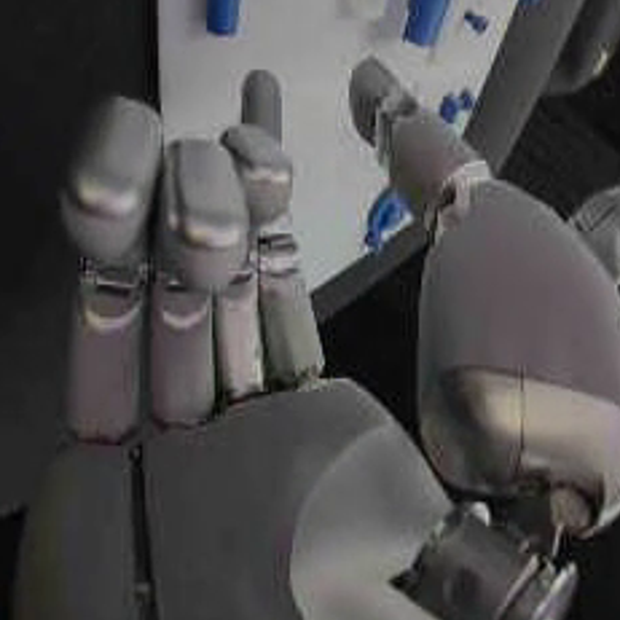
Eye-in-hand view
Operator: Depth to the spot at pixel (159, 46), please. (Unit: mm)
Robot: 139
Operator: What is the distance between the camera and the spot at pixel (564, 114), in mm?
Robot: 2092
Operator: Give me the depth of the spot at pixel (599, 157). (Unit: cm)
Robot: 197.2
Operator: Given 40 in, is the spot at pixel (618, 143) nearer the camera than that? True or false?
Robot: False
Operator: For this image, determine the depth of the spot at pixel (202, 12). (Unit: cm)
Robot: 13.9
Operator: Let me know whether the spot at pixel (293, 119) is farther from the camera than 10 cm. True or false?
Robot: True
